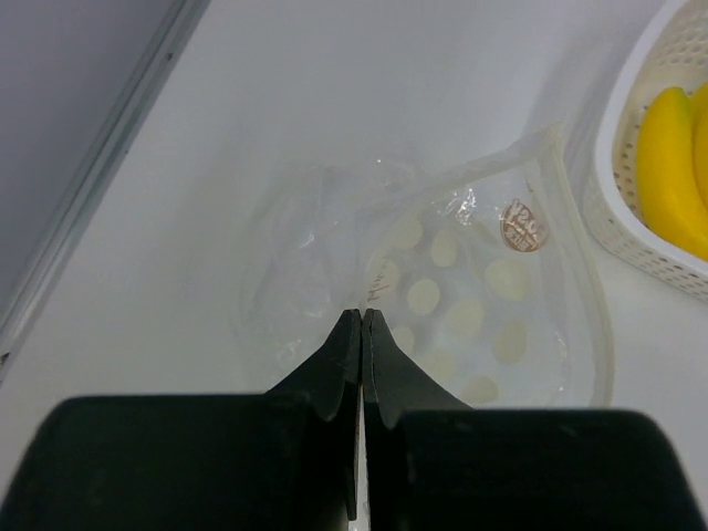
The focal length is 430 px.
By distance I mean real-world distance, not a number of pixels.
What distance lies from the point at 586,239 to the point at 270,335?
0.926 feet

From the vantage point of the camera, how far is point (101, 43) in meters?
0.441

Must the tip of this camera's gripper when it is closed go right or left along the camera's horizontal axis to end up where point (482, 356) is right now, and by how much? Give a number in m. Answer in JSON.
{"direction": "right", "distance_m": 0.102}

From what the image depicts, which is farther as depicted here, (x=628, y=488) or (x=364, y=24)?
(x=364, y=24)

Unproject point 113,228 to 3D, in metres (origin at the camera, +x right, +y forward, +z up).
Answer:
(-0.231, 0.403, 0.036)

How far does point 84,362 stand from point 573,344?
0.418 m

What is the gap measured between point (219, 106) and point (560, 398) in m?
0.406

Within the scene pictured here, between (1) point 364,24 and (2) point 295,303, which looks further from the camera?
(1) point 364,24

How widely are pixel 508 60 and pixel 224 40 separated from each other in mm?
288

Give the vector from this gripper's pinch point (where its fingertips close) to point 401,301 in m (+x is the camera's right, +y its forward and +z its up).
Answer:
(0.034, 0.220, -0.011)

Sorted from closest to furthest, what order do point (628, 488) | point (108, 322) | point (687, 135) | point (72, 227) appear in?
point (628, 488) < point (687, 135) < point (108, 322) < point (72, 227)

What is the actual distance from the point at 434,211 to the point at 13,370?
0.397 m

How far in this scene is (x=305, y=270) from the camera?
379mm

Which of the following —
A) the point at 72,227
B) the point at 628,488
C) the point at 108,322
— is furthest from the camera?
the point at 72,227

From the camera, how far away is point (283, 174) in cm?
40.2

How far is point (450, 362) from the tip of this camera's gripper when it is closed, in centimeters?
23.2

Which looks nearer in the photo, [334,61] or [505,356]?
[505,356]

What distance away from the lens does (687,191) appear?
316 mm

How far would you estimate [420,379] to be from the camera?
8.7 cm

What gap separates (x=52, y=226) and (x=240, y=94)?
22.4cm

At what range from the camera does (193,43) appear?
446mm

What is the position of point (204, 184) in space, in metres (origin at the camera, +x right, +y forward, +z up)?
(-0.147, 0.406, 0.077)

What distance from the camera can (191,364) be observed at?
14.43 inches

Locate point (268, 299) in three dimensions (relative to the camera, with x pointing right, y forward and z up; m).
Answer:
(-0.079, 0.375, -0.029)

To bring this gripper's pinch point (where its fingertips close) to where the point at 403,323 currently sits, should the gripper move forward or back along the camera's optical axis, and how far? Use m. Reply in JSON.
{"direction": "forward", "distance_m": 0.217}

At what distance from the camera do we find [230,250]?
38.8 cm

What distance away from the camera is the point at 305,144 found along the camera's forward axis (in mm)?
408
